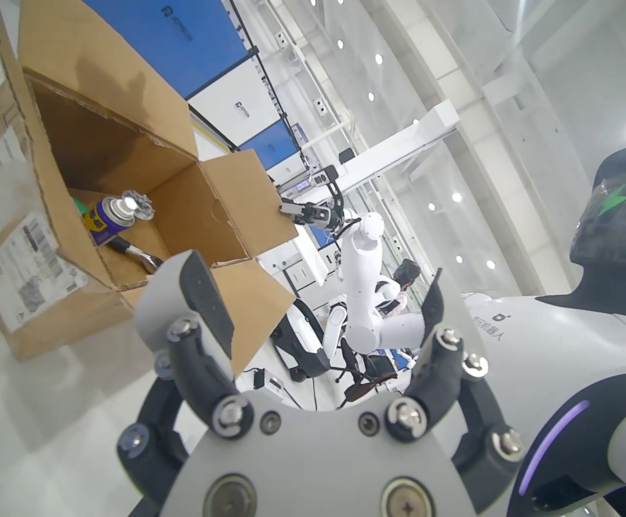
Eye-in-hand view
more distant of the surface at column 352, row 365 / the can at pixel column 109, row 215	the surface at column 352, row 365
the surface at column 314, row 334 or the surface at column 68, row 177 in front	the surface at column 68, row 177
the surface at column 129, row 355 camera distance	0.31 metres
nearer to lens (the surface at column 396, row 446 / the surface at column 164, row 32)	the surface at column 396, row 446
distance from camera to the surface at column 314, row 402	2.23 metres
